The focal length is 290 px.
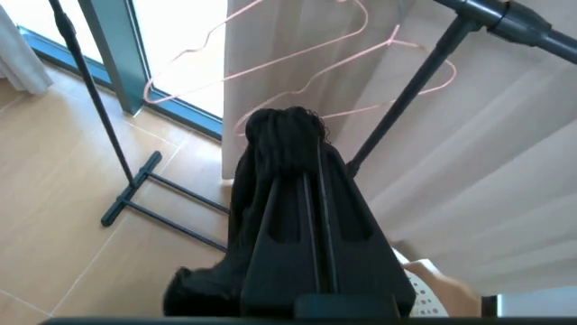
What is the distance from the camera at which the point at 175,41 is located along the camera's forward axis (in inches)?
48.86

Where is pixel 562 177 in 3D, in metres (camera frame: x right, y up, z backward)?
(0.659, -0.038, -0.701)

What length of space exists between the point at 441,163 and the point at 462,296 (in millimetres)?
961

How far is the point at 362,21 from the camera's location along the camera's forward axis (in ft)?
2.003

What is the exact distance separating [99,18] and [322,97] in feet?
2.933

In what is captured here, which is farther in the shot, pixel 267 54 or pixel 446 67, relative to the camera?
pixel 267 54

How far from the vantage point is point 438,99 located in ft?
2.244

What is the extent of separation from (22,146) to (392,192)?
1616 mm

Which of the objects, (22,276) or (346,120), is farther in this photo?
(22,276)

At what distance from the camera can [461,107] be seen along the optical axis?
26.23 inches

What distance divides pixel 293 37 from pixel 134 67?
1012 mm

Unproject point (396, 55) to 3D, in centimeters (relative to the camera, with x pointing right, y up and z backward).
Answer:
(23.2, 22.5, -62.4)

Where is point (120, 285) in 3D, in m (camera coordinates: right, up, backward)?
(-0.657, -0.488, -1.144)

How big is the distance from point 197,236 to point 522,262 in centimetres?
126.4

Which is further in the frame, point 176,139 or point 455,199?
point 176,139

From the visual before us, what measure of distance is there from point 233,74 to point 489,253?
1.115m

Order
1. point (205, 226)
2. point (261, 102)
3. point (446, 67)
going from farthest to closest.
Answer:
point (205, 226), point (261, 102), point (446, 67)

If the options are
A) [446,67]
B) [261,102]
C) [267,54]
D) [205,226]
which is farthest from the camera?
[205,226]

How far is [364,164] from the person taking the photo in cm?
101.3

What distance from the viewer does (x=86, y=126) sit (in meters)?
1.444

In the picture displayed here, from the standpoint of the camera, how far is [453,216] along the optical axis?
98.5cm

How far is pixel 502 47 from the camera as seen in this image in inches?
21.16

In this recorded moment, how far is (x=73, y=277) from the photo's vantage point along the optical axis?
1121 millimetres
